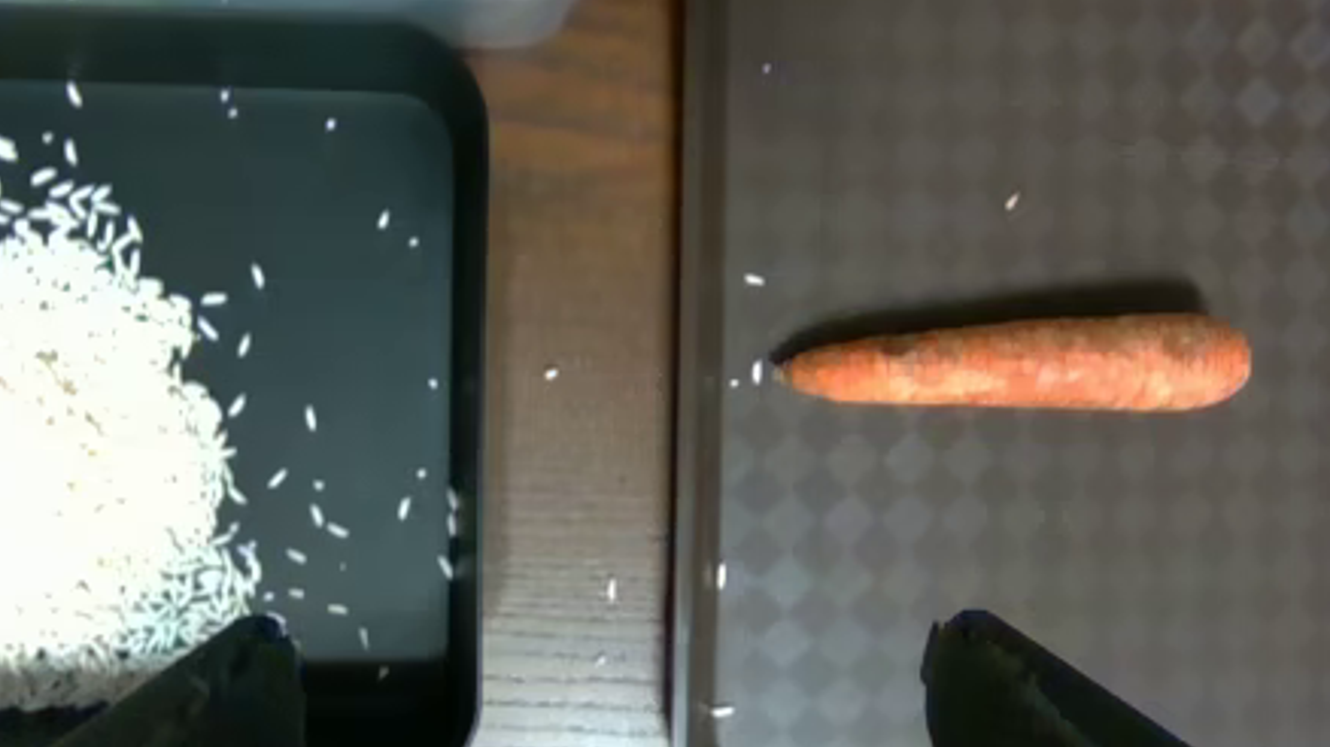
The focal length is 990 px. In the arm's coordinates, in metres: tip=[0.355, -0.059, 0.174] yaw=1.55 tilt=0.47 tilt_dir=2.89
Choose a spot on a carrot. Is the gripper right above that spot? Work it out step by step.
Carrot: at (1128, 362)
Going straight down, the gripper lands at: (525, 435)
Error right in the picture ≈ 0.161 m
Error up in the picture ≈ 0.022 m
Picture right, in the arm's axes = (cos(yaw), sin(yaw)) = (cos(1.55), sin(1.55)) = (0.021, 1.000)
Picture up, in the arm's axes = (-sin(yaw), cos(yaw)) = (-1.000, 0.021)
Move = error right × picture right + error up × picture up = 0.161 × (0.021, 1.000) + 0.022 × (-1.000, 0.021) = (-0.019, 0.161) m
Target = tip + move = (0.355, -0.059) + (-0.019, 0.161) = (0.336, 0.102) m
Distance to move = √((-0.019)² + 0.161²) = 0.162 m
Lined up (within 0.02 m)? 0.162 ≥ 0.02, so no
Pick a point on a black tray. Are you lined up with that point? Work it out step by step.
Black tray: at (271, 183)
Going straight down, the gripper lands at: (525, 435)
Error right in the picture ≈ -0.068 m
Error up in the picture ≈ 0.068 m
Picture right, in the arm's axes = (cos(yaw), sin(yaw)) = (cos(1.55), sin(1.55)) = (0.021, 1.000)
Picture up, in the arm's axes = (-sin(yaw), cos(yaw)) = (-1.000, 0.021)
Move = error right × picture right + error up × picture up = -0.068 × (0.021, 1.000) + 0.068 × (-1.000, 0.021) = (-0.069, -0.067) m
Target = tip + move = (0.355, -0.059) + (-0.069, -0.067) = (0.286, -0.126) m
Distance to move = √((-0.069)² + (-0.067)²) = 0.096 m
Lined up (within 0.02 m)? 0.096 ≥ 0.02, so no
